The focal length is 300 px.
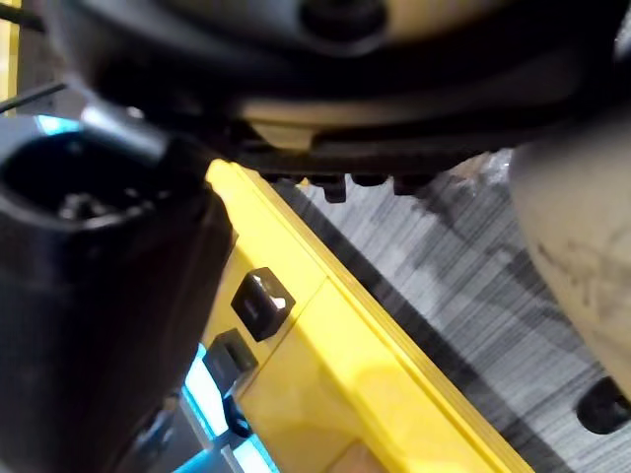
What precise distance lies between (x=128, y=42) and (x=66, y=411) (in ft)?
0.204

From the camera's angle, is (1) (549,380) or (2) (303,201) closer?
(1) (549,380)

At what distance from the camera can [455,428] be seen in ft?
1.506

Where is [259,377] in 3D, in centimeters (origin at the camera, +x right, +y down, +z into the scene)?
(-14.4, 31.3, 68.9)

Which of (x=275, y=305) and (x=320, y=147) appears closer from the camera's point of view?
(x=320, y=147)

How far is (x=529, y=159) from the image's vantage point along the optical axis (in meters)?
0.086

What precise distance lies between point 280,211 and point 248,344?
0.323 metres

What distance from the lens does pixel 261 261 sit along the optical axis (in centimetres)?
64.3

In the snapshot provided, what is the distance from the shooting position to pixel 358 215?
2.474ft

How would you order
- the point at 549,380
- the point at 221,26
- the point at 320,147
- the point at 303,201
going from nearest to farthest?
the point at 221,26
the point at 320,147
the point at 549,380
the point at 303,201

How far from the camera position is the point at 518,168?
0.307ft

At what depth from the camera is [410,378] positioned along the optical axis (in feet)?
1.572

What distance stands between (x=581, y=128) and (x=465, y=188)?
23.46 inches

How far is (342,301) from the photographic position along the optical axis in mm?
536

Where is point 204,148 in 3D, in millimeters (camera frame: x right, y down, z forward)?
(-24, -19, 60)

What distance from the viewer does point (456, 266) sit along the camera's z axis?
642 millimetres

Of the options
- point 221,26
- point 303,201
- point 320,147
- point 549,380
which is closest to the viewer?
point 221,26

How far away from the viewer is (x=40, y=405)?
1.94 inches

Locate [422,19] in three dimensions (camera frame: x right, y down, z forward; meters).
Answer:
(0.014, -0.031, 0.041)

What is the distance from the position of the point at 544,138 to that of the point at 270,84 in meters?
0.073

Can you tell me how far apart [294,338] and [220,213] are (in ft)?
1.922

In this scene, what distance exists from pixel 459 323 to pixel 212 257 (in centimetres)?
69.8
